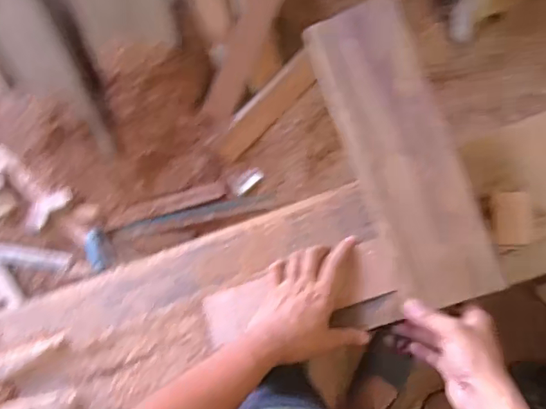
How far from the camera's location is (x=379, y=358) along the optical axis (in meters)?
1.261

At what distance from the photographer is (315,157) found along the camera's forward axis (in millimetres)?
1275

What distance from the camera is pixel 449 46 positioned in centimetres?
112.7

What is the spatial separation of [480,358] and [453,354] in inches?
1.10

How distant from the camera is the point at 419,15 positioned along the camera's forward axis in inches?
43.77

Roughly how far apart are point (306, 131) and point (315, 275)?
0.688 metres

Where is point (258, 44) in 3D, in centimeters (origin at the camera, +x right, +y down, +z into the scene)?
(-3.2, -37.4, 118.4)

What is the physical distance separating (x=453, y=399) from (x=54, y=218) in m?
1.155

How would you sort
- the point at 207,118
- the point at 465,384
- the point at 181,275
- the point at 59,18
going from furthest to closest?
1. the point at 207,118
2. the point at 59,18
3. the point at 181,275
4. the point at 465,384

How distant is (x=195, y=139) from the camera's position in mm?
1283

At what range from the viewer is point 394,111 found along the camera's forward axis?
625 mm

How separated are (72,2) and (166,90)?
0.883 ft

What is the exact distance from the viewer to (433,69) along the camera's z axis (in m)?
1.163

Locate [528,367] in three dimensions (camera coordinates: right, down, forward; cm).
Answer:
(55.2, 35.2, 107.8)

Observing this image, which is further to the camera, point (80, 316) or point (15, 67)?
point (15, 67)

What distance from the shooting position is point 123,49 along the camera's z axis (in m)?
1.158

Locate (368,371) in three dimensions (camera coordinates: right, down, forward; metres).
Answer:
(0.244, 0.424, 1.276)

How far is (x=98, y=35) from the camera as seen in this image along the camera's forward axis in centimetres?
112.7

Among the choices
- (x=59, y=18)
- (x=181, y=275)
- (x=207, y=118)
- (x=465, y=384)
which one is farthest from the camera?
(x=207, y=118)

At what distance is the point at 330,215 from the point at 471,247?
0.645ft

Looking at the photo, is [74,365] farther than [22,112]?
No

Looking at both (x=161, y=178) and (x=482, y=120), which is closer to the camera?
(x=482, y=120)

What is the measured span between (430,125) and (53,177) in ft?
3.613
